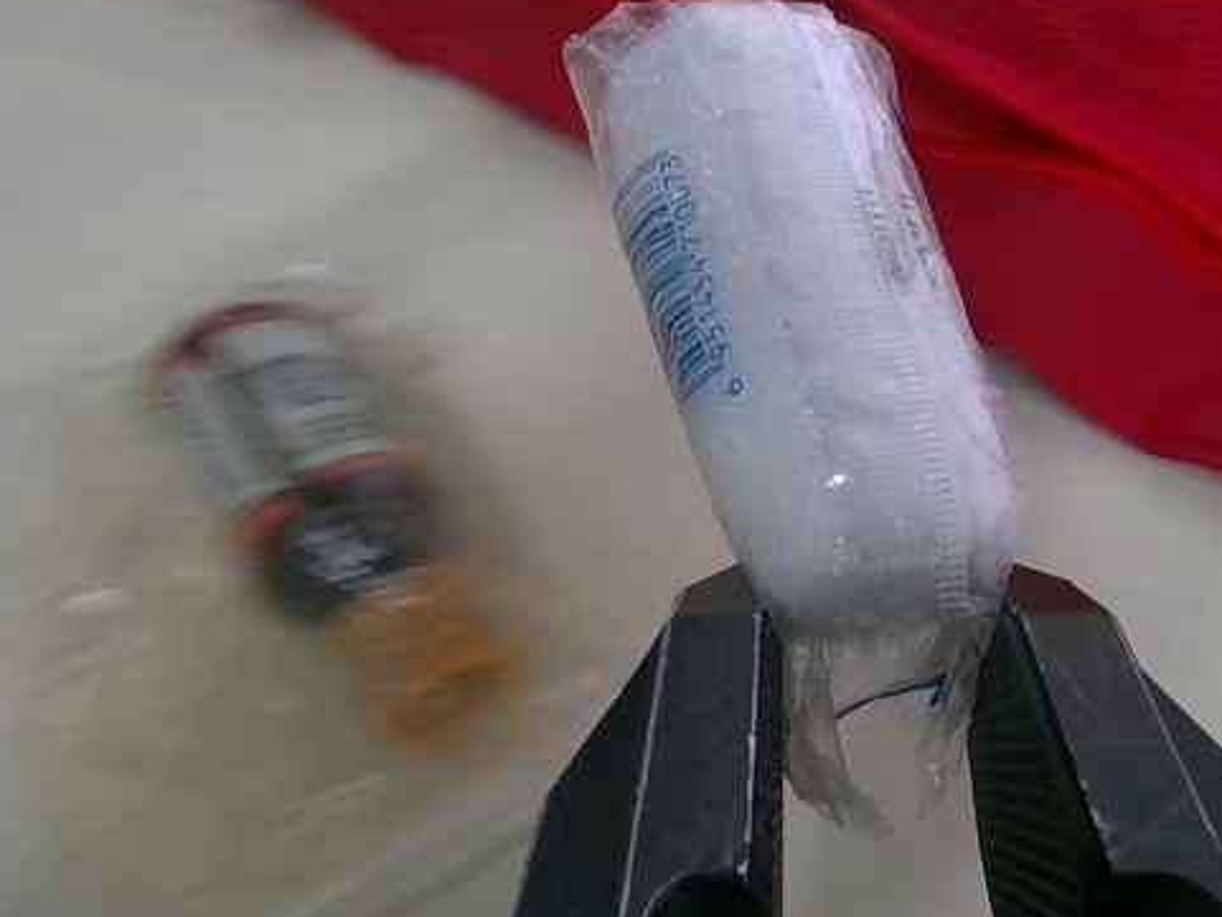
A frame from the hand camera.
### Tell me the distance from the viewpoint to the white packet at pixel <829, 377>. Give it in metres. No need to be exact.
I'd estimate 0.08 m.

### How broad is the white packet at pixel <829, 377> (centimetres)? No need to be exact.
3 cm, roughly.

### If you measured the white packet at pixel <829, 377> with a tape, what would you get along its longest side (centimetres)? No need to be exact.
About 7 cm, I think.

